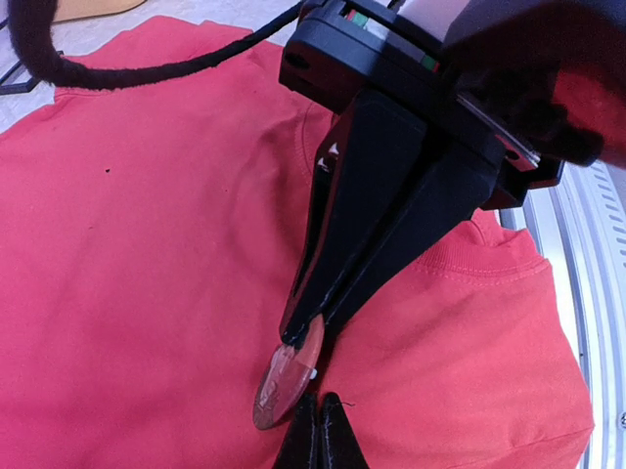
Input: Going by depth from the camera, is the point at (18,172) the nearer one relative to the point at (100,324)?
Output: no
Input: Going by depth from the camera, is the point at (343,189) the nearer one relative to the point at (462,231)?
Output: yes
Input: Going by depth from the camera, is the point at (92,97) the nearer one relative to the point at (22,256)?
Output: no
